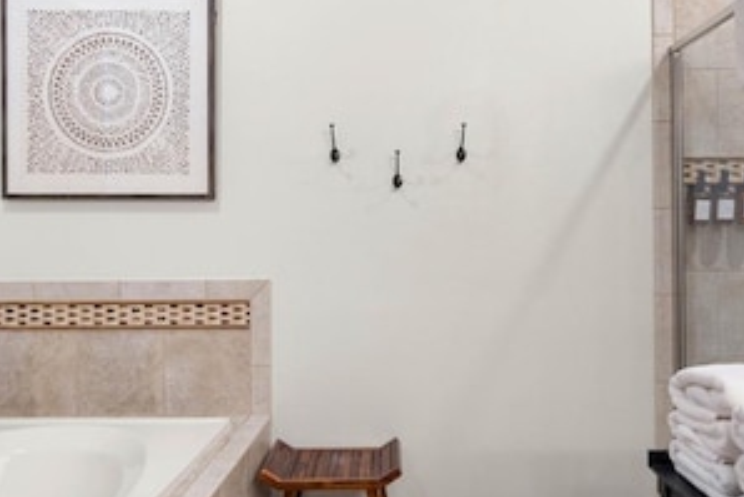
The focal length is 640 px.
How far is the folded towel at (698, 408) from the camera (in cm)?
122.4
